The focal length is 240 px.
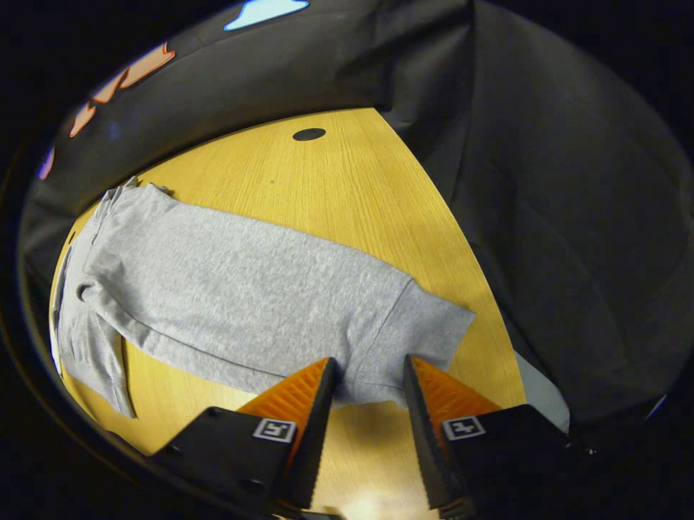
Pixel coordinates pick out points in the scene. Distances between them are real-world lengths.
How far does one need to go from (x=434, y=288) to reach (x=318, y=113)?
0.520 m

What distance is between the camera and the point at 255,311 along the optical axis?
176mm

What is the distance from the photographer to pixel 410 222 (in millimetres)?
218

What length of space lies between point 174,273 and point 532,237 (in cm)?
63.7

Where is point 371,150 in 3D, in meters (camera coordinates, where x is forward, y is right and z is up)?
(0.304, 0.032, 0.182)

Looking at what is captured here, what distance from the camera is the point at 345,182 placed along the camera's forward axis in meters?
0.257

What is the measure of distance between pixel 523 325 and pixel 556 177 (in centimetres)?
42.6

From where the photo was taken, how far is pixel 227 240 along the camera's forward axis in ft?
0.721

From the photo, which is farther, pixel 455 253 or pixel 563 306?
pixel 563 306

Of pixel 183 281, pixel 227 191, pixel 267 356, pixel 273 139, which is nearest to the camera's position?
pixel 267 356

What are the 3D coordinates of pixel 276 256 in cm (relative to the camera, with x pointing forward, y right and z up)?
(20.5, -6.5, 0.4)

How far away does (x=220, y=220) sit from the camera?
0.772 feet

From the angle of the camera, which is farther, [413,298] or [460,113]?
[460,113]

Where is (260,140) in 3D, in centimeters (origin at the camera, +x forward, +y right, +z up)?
(36.8, -17.1, 25.8)

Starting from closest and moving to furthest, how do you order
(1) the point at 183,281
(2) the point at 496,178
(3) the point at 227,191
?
(1) the point at 183,281
(3) the point at 227,191
(2) the point at 496,178

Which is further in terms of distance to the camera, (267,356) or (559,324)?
(559,324)

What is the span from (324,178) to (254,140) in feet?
0.798

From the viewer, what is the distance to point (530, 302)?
43.1 centimetres

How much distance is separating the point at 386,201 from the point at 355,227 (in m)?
0.051

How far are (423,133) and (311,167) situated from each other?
0.490 m

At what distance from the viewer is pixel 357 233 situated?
213mm

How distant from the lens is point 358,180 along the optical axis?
25.8 centimetres

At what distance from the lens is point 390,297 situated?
0.562ft
